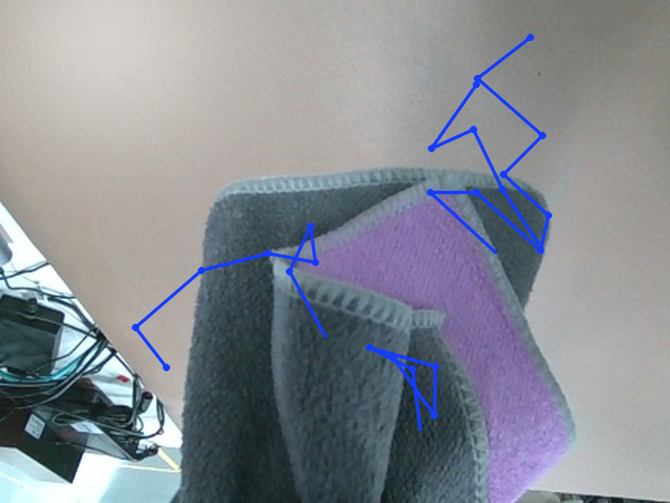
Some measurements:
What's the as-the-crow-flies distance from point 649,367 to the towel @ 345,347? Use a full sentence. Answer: Taking depth into account, point 649,367 and the towel @ 345,347 are 0.686 m apart.
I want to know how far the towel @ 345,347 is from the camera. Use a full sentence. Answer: From the viewpoint of this photo, the towel @ 345,347 is 0.127 m away.
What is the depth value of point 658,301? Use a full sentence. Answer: The range from the camera to point 658,301 is 0.581 m.
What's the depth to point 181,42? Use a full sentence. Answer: The depth of point 181,42 is 0.447 m.
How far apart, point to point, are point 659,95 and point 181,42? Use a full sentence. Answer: As the crow flies, point 659,95 to point 181,42 is 0.338 m.
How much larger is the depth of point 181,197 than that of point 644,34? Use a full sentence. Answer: The camera's distance to point 181,197 is greater than its distance to point 644,34 by 0.201 m.
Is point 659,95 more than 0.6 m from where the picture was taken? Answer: No.
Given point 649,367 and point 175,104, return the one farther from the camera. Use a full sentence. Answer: As for point 649,367 and point 175,104, the farther away is point 649,367.
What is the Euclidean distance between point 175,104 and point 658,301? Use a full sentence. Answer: The distance separating point 175,104 and point 658,301 is roughly 0.491 m.
